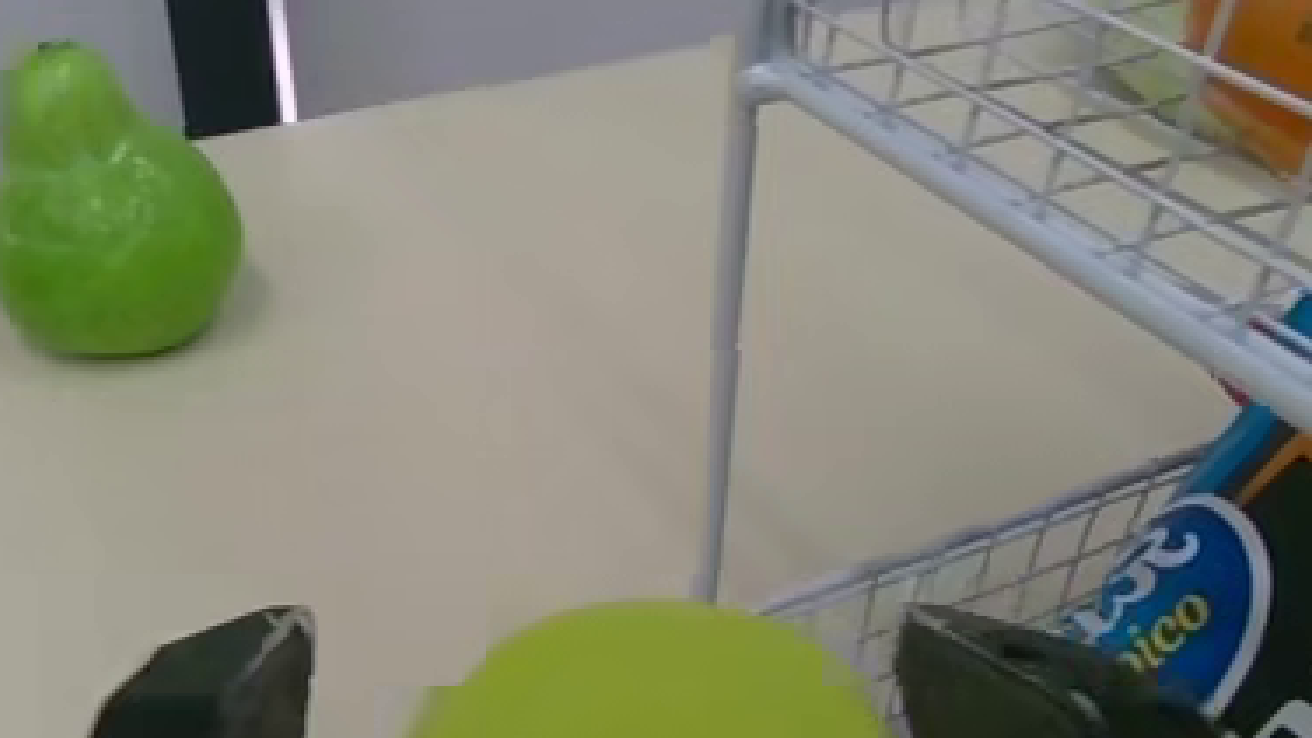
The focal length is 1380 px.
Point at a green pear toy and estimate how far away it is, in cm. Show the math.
Pixel: (110, 236)
Edge pixels: (111, 68), (111, 355)
Size in pixels = 355 − 68 = 287 px
True size ≈ 8.1 cm
Depth = focal length × true size / size in pixels = 1380 × 8.1 / 287 = 38.9 cm
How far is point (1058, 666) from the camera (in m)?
0.090
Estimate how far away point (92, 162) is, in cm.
38.3
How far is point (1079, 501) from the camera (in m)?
0.253
